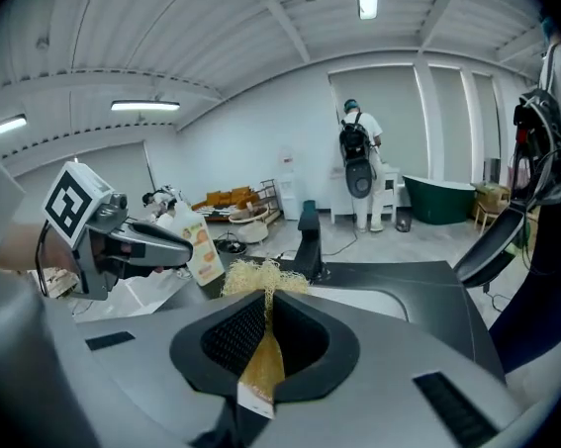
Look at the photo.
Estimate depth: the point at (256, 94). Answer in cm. Depth: 223.0 centimetres.
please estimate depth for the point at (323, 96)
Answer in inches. It's roughly 77.3 inches from the lens.
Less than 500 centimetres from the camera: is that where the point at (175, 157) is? Yes.
